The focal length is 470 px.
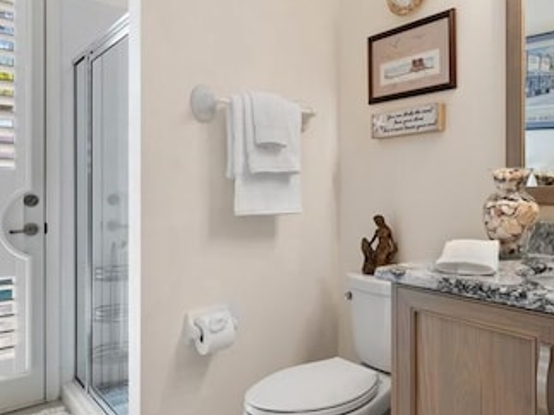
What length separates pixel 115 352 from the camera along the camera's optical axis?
2163 millimetres

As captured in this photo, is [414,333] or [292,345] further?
[292,345]

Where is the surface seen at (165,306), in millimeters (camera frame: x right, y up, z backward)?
(-368, -338, -1720)

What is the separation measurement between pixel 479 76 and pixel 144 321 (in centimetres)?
141

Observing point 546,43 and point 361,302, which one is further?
point 361,302

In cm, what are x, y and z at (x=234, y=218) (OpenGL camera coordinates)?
(-15, -4, -187)

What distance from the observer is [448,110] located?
165cm

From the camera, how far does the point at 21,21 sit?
8.10 feet

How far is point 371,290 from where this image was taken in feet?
5.53

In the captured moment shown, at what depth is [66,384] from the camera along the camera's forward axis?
2.61 m

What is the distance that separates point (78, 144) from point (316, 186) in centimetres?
129

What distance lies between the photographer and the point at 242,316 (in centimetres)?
189

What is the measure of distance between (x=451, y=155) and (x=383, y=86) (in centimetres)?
44

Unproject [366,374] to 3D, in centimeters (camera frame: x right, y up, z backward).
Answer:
(30, -55, -154)

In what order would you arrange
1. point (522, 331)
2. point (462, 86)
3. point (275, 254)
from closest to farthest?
point (522, 331), point (462, 86), point (275, 254)

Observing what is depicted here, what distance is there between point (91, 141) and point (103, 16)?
0.76 metres

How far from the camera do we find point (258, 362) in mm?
1942

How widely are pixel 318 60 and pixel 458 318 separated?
1.39m

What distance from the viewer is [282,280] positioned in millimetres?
1997

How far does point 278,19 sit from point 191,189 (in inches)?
31.8

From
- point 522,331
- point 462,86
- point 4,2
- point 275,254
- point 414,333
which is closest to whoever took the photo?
point 522,331

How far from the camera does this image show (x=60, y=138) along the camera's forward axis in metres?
2.59
